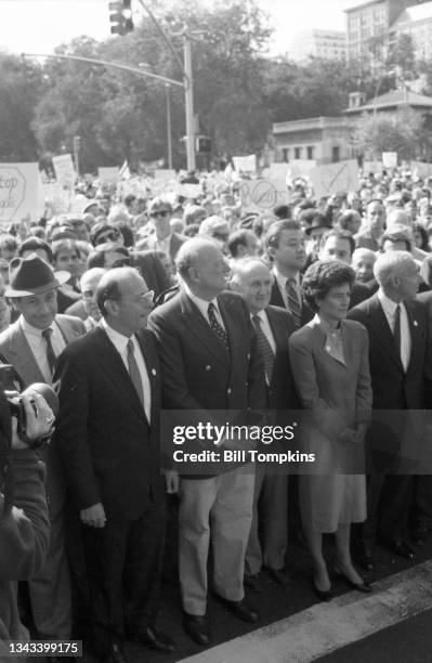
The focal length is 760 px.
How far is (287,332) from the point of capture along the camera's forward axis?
4.42 metres

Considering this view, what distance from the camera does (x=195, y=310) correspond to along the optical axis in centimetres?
393

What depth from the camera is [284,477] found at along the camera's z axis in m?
4.47

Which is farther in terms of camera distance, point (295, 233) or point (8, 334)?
point (295, 233)

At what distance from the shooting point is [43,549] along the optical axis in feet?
6.80

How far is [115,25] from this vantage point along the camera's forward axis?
1446cm

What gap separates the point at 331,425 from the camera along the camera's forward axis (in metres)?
4.14

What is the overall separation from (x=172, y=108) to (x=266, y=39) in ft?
32.9

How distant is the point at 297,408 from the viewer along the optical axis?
4355mm

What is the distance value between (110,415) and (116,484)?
13.1 inches

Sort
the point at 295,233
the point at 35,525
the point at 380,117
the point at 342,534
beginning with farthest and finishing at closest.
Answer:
1. the point at 380,117
2. the point at 295,233
3. the point at 342,534
4. the point at 35,525

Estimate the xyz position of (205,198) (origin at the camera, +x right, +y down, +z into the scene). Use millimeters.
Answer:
(-242, -2965, 17078)

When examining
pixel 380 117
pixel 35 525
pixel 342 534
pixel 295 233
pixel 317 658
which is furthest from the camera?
pixel 380 117

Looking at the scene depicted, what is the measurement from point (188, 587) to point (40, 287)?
1.70m

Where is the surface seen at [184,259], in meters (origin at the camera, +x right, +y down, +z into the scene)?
(-0.16, -0.37, 3.94)

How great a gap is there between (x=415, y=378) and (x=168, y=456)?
1666mm

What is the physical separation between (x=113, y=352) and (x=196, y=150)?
1869 cm

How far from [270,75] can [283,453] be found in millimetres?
72733

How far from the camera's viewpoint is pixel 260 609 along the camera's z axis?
406 centimetres

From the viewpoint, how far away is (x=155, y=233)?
8219 mm

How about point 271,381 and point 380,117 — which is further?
point 380,117

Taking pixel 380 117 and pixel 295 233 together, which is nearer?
pixel 295 233

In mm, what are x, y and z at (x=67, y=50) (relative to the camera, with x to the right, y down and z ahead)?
(-12743, -24137, 65625)
